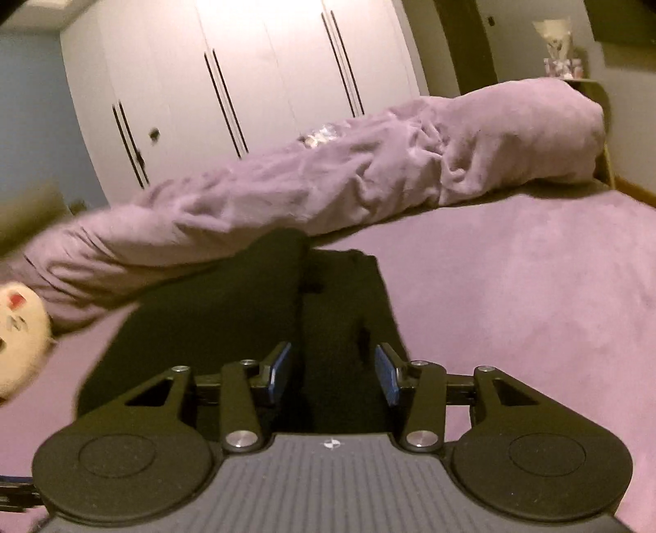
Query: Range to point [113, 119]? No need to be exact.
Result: 1648 mm
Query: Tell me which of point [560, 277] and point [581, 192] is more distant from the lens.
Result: Point [581, 192]
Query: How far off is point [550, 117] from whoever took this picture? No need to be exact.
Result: 331 mm
